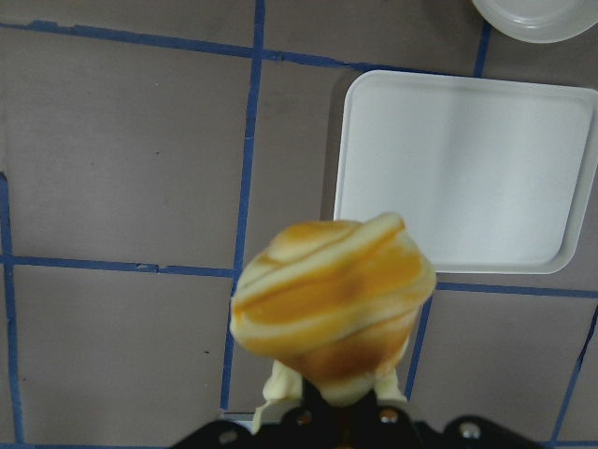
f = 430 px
Of the two, the spot at x=321, y=318 and the spot at x=404, y=17, the one nearest the camera is the spot at x=321, y=318.
Between the spot at x=531, y=182 and the spot at x=342, y=410, the distance is 477 millimeters.
Out of the spot at x=342, y=410 and the spot at x=489, y=51, closest to the camera is the spot at x=342, y=410.
Measured from the camera, the farther of the spot at x=314, y=384 and the spot at x=531, y=182 is the spot at x=531, y=182.
From the lens, the spot at x=241, y=255 is about 494 millimeters away.
